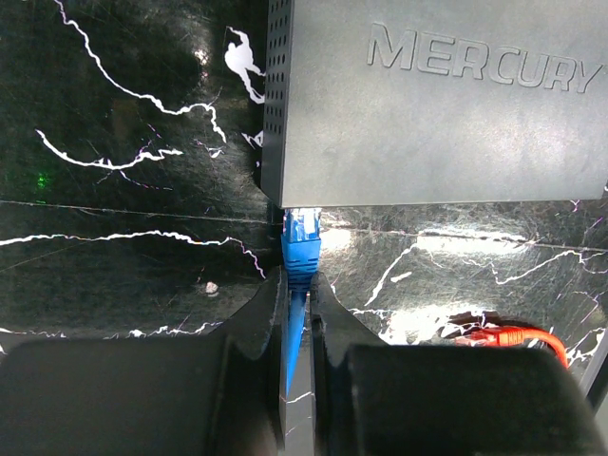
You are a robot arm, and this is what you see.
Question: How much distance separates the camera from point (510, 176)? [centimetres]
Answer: 14.7 cm

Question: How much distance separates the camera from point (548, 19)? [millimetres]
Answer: 128 mm

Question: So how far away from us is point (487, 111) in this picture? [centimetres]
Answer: 13.1 cm

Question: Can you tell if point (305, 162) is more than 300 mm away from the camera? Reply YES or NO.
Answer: NO

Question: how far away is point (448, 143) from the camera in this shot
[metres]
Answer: 0.130 m

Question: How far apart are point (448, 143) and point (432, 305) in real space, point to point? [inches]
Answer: 3.7 in

